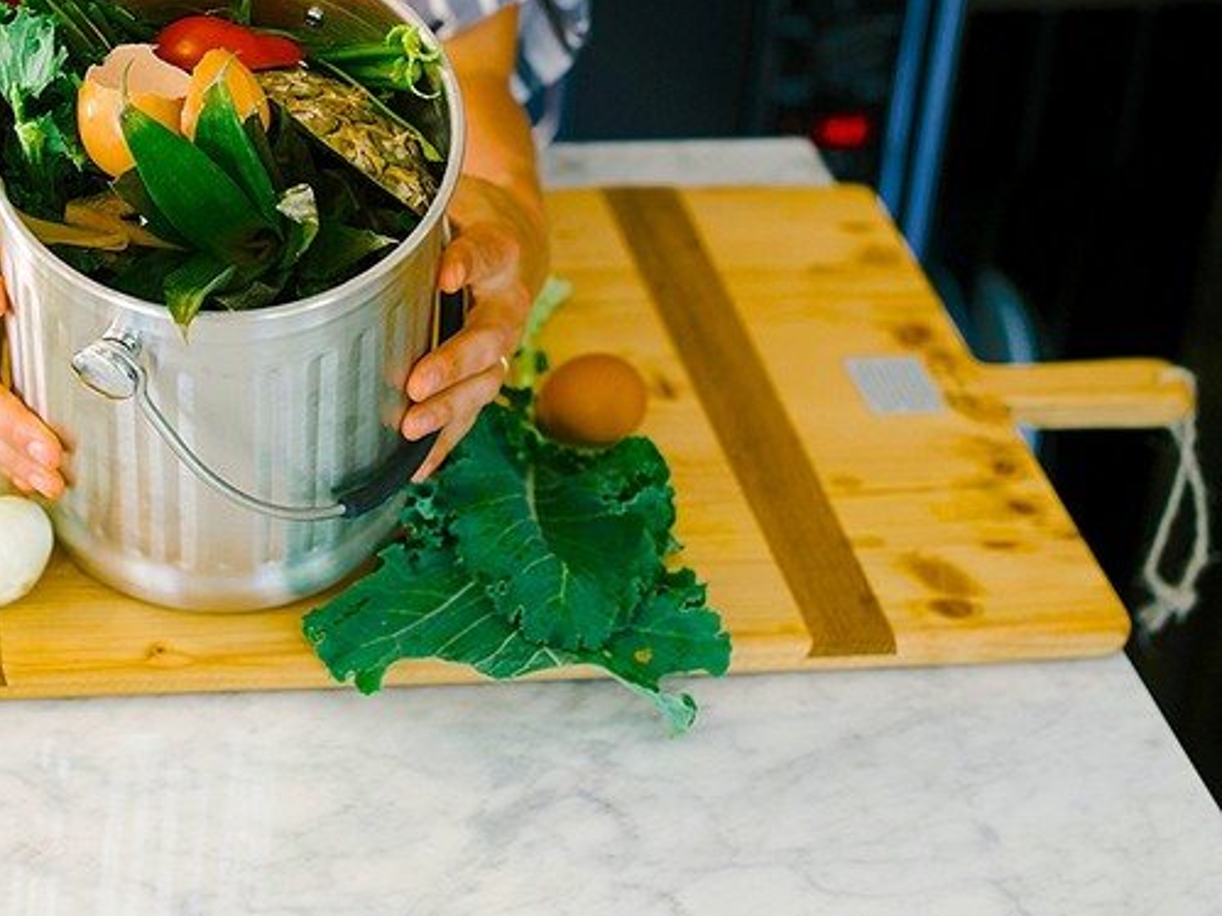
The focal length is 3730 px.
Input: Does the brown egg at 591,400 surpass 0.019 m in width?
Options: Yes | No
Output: Yes
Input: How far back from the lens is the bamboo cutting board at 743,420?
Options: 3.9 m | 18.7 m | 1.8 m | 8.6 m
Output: 1.8 m
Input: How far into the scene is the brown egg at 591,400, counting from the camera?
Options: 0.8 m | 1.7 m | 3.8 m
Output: 1.7 m
